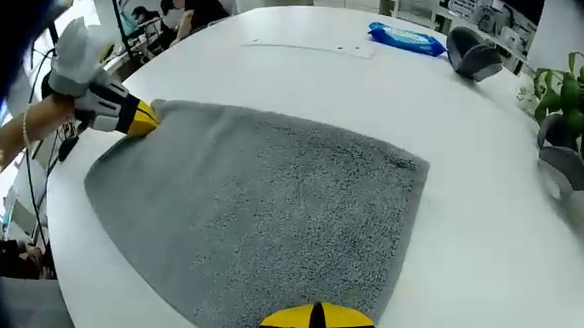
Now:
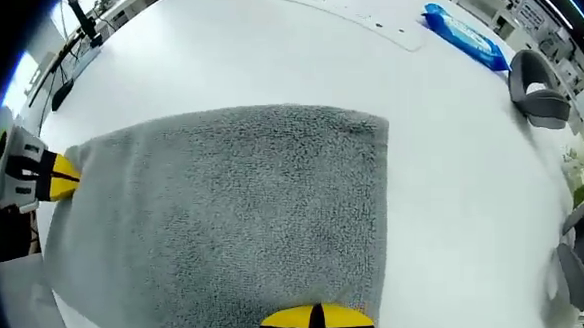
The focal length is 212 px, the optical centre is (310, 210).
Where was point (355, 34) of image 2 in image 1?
[326, 56]
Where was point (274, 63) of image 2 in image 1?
[278, 81]
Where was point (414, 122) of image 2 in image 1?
[385, 96]
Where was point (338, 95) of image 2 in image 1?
[330, 91]
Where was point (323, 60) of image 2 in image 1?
[311, 75]
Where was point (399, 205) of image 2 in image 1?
[395, 138]
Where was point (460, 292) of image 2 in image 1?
[469, 187]
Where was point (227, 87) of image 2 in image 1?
[249, 99]
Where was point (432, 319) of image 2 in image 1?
[459, 208]
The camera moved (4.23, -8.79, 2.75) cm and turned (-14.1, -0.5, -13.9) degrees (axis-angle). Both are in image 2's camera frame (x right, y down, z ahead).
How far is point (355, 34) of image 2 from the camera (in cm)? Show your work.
Same point in image 1: (326, 56)
Lens distortion: too large to triangulate
Depth by eye: about 18.2 cm
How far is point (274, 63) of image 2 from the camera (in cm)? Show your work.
Same point in image 1: (278, 81)
Lens distortion: too large to triangulate
Depth by eye: about 16.2 cm
